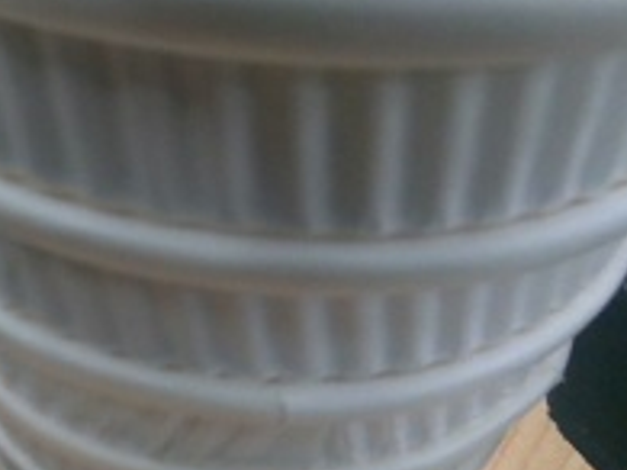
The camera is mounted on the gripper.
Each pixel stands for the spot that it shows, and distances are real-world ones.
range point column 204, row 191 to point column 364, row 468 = 2.5 centimetres
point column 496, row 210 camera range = 4.8 centimetres
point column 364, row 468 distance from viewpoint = 5.4 centimetres
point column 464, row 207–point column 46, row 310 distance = 2.8 centimetres
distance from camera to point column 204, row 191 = 4.5 centimetres
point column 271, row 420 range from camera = 4.7 centimetres
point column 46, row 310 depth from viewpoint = 4.5 centimetres
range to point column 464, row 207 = 4.7 centimetres
